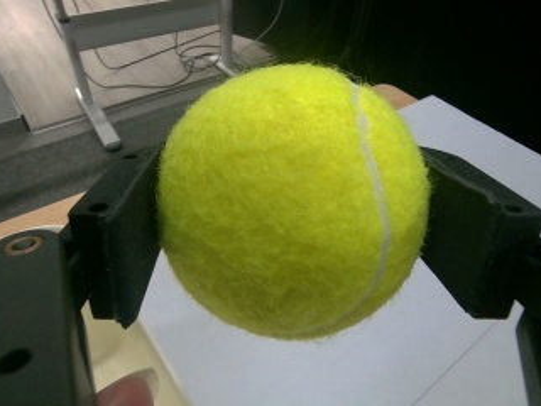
**Question:** Tell me the distance between the camera and the spot at 470,58. (Unit: centimetres) Round it.
**Answer:** 122

**Question:** depth check: the spot at 147,124 beyond the spot at 379,320? (yes/no)
**Answer:** yes

**Question:** Of the spot at 17,175 and the spot at 65,82, which is a longer way from the camera?
**Answer:** spot at 65,82

**Question:** Out of the spot at 360,203 and the spot at 87,158, which is closer in?
**Answer:** spot at 360,203

**Question:** What's the 3D distance the spot at 147,124 to the spot at 17,175, in centimetres? Round it.
**Answer:** 56

**Question:** Based on this photo, what's the distance between the spot at 470,58 and the spot at 360,203, in centimetres? Round it.
**Answer:** 139

**Question:** Using depth, how far is the spot at 379,320 from the spot at 65,82, in centimetres? Round it.
**Answer:** 206

